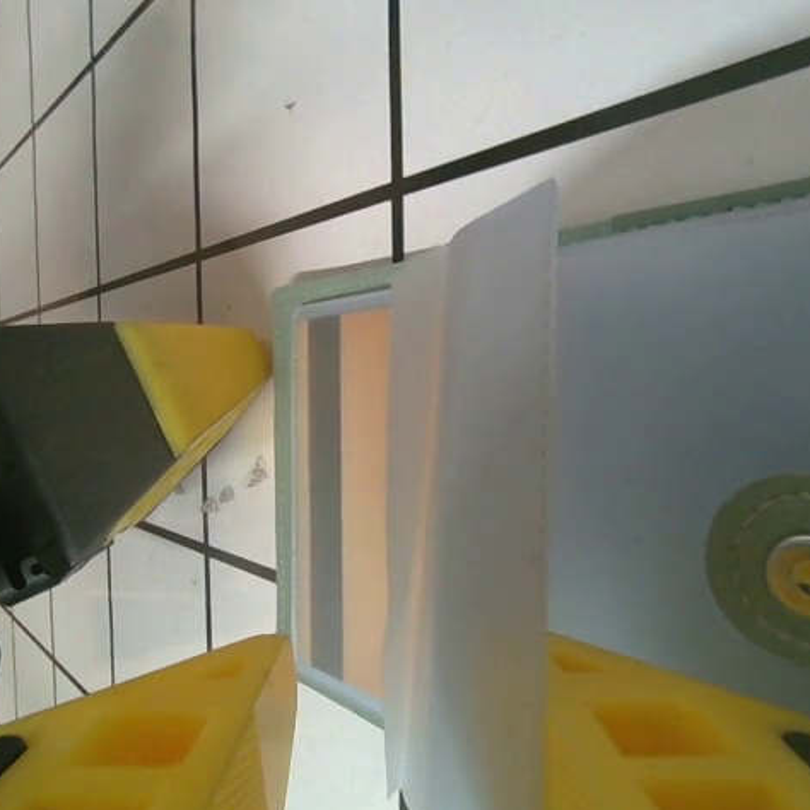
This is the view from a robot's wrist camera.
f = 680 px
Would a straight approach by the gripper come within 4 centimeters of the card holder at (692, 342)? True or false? false
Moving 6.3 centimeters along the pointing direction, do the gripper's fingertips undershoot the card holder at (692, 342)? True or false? false
